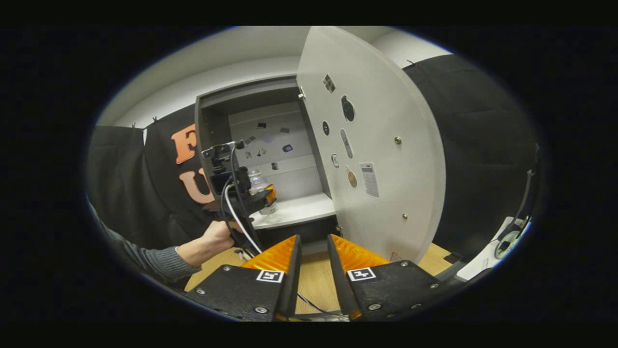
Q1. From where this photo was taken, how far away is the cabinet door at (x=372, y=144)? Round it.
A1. about 19 centimeters

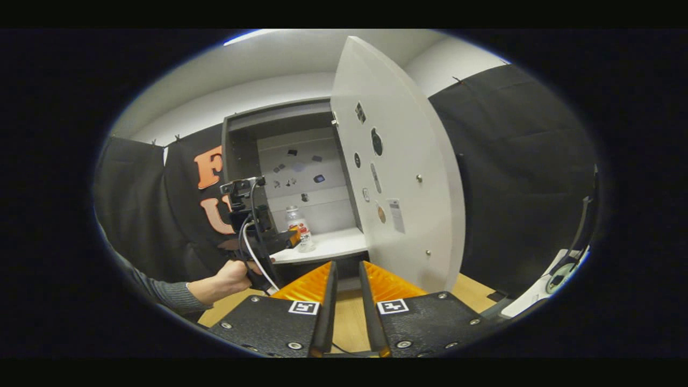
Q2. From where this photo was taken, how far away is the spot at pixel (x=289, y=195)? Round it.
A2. about 87 centimeters

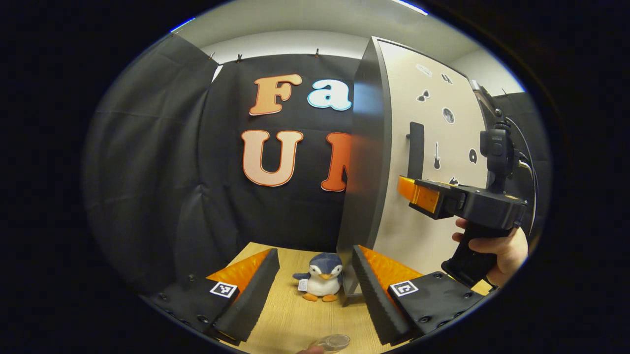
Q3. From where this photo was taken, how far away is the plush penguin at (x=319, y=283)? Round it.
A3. about 38 centimeters

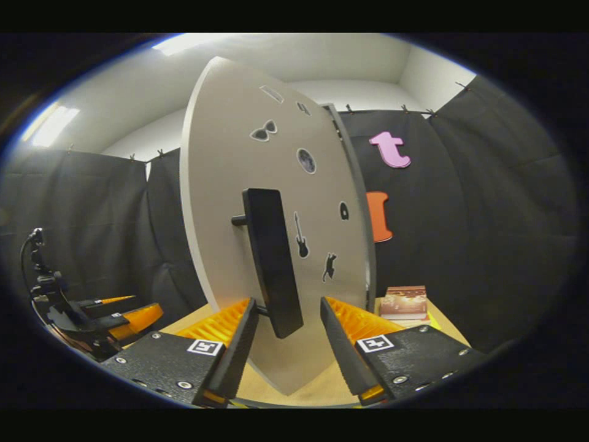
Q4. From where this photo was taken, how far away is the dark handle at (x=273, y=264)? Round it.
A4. about 13 centimeters

